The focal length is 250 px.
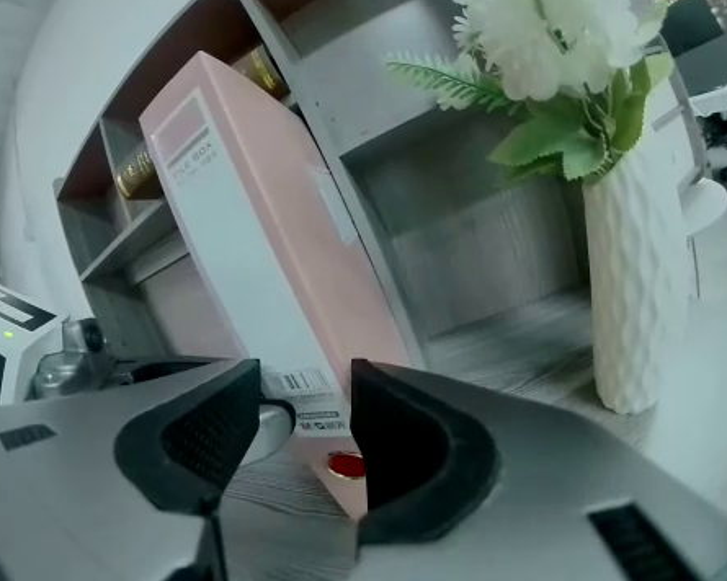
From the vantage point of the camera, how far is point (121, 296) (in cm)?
41.9

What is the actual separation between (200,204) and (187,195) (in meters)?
0.010

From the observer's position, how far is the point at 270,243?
9.5cm

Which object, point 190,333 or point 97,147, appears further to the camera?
point 190,333

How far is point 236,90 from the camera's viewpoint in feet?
0.279

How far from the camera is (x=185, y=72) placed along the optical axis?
6.7 cm

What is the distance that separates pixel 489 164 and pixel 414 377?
11.90 inches

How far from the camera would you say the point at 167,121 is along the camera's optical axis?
7.7 centimetres

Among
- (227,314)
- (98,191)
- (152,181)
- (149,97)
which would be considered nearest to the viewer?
(227,314)

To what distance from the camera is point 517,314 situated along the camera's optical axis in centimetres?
34.1

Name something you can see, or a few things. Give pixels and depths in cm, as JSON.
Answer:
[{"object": "barcode sticker", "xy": [307, 389], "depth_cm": 12.2}, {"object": "white label", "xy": [188, 146], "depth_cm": 8.2}]

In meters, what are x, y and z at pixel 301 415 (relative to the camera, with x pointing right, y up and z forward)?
(-0.031, -0.070, 0.130)

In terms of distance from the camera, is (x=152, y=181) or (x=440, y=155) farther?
(x=440, y=155)

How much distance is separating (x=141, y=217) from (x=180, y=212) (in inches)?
10.22

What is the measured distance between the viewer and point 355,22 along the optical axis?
0.225 meters

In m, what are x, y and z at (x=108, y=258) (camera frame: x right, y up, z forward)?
(-0.456, 0.037, 0.298)

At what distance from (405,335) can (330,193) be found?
14.6cm

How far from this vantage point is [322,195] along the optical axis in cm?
15.8
